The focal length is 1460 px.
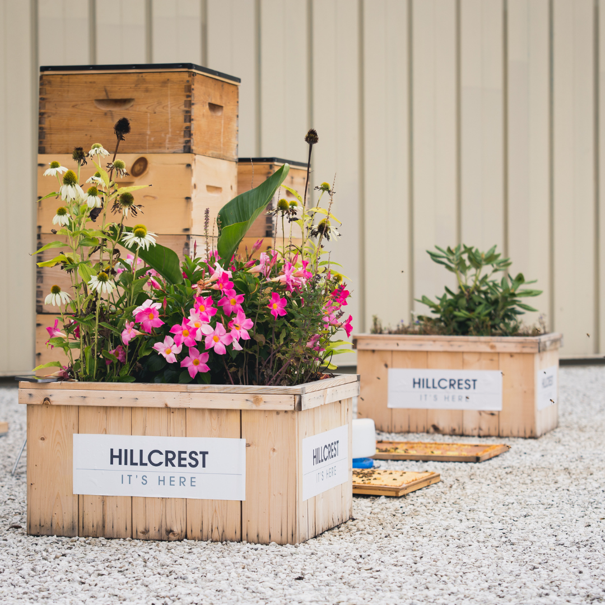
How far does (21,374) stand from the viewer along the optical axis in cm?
1425

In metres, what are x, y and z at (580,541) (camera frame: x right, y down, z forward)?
(0.92, 0.79, 4.82)

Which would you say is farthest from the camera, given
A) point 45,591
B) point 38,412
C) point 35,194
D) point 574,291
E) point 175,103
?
point 574,291

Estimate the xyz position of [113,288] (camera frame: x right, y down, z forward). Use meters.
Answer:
(-0.60, -0.05, 4.65)

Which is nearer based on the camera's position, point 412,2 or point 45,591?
point 45,591

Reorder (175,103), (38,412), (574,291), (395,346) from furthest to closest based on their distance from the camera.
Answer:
(574,291) → (395,346) → (175,103) → (38,412)

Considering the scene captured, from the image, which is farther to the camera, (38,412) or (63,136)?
(63,136)

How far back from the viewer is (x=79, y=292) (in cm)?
488

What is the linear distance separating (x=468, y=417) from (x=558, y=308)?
26.3 feet

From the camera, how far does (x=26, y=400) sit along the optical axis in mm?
4785

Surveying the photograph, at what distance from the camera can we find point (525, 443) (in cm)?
839

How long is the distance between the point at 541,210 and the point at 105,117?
10705mm

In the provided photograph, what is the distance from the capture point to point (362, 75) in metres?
15.5

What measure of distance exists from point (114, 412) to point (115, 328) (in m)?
0.27

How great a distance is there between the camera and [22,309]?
45.7 ft

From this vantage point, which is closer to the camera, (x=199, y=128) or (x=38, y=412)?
(x=38, y=412)

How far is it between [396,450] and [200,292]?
11.0ft

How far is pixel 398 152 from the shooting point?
15.7 meters

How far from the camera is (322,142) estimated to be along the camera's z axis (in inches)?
604

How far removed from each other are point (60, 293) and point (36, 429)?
1.54 ft

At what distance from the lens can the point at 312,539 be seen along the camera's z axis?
4.73 meters

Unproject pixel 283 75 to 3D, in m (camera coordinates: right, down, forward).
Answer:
(-0.19, -2.34, 15.05)

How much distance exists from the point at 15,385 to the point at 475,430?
23.1 ft
